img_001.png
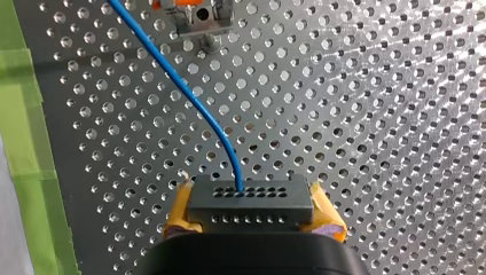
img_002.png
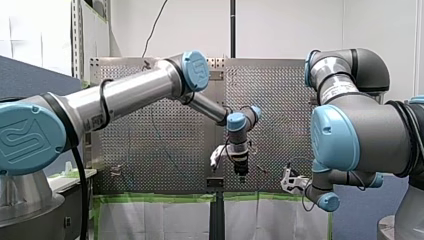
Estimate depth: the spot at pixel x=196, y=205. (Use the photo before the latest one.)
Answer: Around 11.3 cm
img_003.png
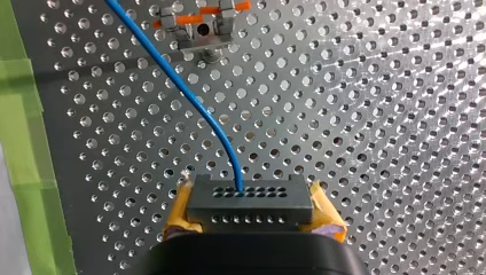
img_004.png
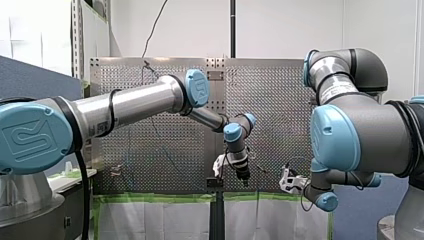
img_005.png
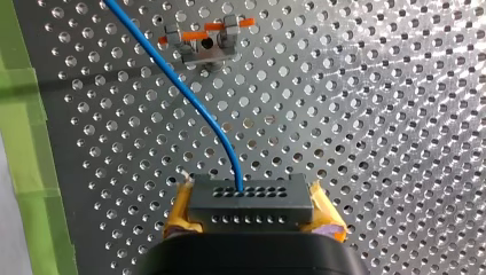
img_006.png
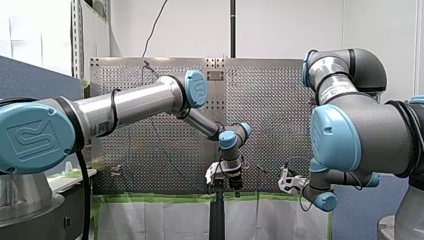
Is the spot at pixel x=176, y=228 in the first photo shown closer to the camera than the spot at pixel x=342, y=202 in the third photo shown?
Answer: Yep
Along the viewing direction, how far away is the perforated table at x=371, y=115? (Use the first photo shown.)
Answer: Around 32.3 cm
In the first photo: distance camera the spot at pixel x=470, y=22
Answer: Around 31.0 cm
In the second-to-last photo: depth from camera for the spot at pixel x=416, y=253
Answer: Around 35.2 cm
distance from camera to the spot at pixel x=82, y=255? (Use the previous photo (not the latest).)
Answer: Around 32.8 cm
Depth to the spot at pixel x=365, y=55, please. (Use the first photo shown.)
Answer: Around 31.0 cm
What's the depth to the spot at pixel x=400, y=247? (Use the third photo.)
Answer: Around 34.8 cm
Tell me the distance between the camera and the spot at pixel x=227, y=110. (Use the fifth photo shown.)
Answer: Around 31.1 cm
